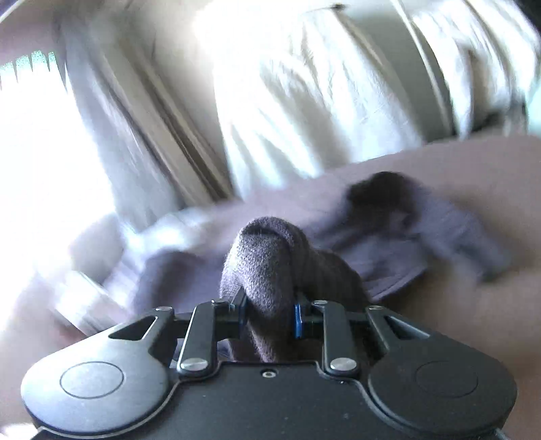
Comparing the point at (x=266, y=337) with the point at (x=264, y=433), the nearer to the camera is the point at (x=264, y=433).
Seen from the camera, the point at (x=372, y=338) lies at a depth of 72 mm.
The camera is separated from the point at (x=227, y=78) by 806 mm.
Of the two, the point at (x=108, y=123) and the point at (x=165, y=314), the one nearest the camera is the point at (x=165, y=314).
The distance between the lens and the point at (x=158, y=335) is 68 mm.
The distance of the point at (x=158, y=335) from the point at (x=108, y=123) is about 1367 mm.
